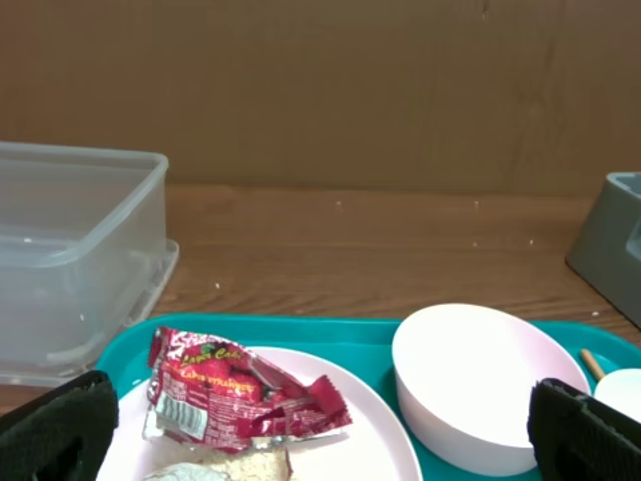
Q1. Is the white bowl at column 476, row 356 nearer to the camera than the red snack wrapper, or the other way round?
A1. The red snack wrapper

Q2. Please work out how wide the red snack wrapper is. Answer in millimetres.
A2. 56 millimeters

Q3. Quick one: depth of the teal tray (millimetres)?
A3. 346 millimeters

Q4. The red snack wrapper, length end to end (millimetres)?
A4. 116 millimeters

